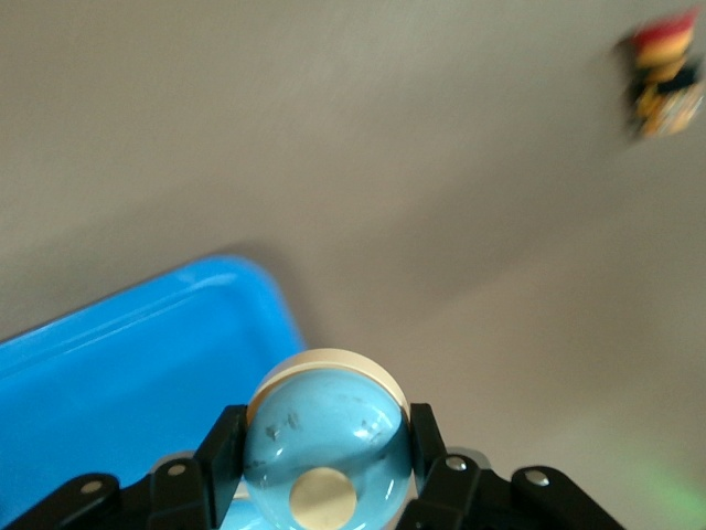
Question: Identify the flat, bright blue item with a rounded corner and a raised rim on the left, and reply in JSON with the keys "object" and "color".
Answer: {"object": "tray", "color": "blue"}

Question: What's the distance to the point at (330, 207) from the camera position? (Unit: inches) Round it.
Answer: Roughly 12 inches from the viewpoint.

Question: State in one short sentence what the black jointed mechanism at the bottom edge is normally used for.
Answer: It is used to grasp and hold objects.

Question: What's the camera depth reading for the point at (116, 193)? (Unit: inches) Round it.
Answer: 10 inches or so.

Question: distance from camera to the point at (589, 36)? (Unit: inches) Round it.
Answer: The camera is 12 inches from the point at (589, 36).

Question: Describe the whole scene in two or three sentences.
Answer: A black gripper holds a rounded, glossy light blue object with a cream rim and a cream circle on it. A bright blue tray lies to the left on a plain greyish-beige surface. A small, blurry red, yellow and black item sits near the top right corner.

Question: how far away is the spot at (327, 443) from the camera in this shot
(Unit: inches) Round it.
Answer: Close to 5 inches.

